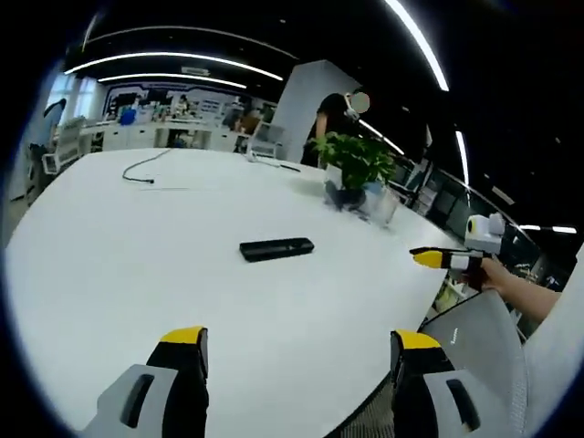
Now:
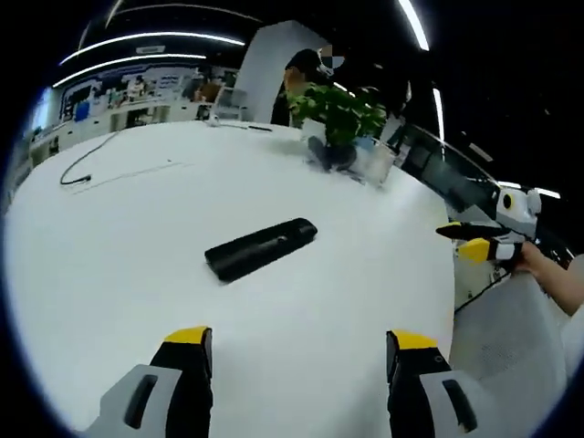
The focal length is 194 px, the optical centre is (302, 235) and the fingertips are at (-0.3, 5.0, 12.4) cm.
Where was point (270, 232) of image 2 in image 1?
[283, 241]
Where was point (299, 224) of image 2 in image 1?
[303, 241]
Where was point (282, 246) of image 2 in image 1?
[288, 251]
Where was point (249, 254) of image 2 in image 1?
[266, 250]
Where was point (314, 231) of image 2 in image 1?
[312, 247]
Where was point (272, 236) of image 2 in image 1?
[283, 244]
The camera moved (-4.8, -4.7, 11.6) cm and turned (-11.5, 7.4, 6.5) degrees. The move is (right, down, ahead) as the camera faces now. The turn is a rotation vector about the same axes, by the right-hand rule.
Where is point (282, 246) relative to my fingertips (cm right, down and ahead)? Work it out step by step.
Match in image 1: (288, 251)
Lens distortion: small
Corrected for the turn = (288, 251) rotated by (11.5, -7.4, -6.5) degrees = (262, 215)
Parallax in y = 215 − 246 = -31 px
Pixels from centre = 215 − 235 = -20 px
Depth = (focal length × move down − pixels from centre × move ahead) / parallax = (194 × (-4.7) − (-20) × 11.6) / (-31) = (-911.8 − (-232)) / (-31) = -679.8 / (-31) = 21.9 cm
Right of the camera = (x − centre x) × depth / focal length = (282 − 302) × 21.9 / 194 = -2.3 cm
Down from the camera = (y − centre y) × depth / focal length = (246 − 235) × 21.9 / 194 = 1.2 cm
From the fingertips = (right, down, depth) − fingertips = (-2.3, 1.2, 21.9) − (-0.3, 5.0, 12.4) = (-2.0, -3.8, 9.5) cm
If I closed now, would that point be between the fingertips? no
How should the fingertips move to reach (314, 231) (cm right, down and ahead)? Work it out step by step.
Match in image 1: (312, 247)
Lens distortion: small
Corrected for the turn = (312, 247) rotated by (11.5, -7.4, -6.5) degrees = (286, 208)
Parallax in x = 286 − 314 = -28 px
Pixels from centre = 286 − 302 = -16 px
Depth = (focal length × move right − pixels from centre × move ahead) / parallax = (194 × (-4.8) − (-16) × 11.6) / (-28) = (-931.2 − (-185.6)) / (-28) = -745.6 / (-28) = 26.6 cm
Right of the camera = (x − centre x) × depth / focal length = (314 − 302) × 26.6 / 194 = 1.6 cm
Down from the camera = (y − centre y) × depth / focal length = (231 − 235) × 26.6 / 194 = -0.5 cm
From the fingertips = (right, down, depth) − fingertips = (1.6, -0.5, 26.6) − (-0.3, 5.0, 12.4) = (1.9, -5.5, 14.2) cm
If I closed now, would that point be between the fingertips? no
